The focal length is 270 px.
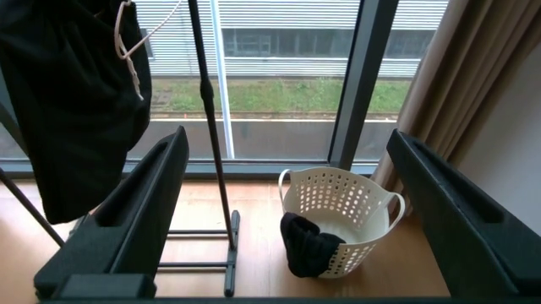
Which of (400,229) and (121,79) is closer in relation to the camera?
(121,79)

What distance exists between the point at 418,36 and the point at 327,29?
0.351 metres

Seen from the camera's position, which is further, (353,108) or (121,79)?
(353,108)

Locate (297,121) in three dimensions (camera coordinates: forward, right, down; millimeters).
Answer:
(1373, 146, -157)

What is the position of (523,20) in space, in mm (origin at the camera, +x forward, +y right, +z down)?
(825, 781, -404)

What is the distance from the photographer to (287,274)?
118.8 centimetres

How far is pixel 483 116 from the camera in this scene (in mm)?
1080

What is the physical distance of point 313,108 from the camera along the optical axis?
132.8cm

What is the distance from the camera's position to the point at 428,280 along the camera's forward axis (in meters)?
1.217

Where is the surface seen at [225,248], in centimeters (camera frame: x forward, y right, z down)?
(124.2, -19.4, 43.6)

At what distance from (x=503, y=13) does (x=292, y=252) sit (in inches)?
39.38

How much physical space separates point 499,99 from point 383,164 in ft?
1.621

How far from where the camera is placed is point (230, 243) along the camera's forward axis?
118.1 centimetres

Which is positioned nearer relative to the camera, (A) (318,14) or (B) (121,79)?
(B) (121,79)

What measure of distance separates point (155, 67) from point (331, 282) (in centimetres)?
119.2

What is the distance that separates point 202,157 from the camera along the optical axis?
1.506 metres

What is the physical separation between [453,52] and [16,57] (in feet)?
3.720

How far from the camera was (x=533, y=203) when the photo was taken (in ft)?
3.084

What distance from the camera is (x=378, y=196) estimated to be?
1.162 metres

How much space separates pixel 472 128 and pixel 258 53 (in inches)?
37.15

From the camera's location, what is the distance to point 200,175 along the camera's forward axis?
1483 mm
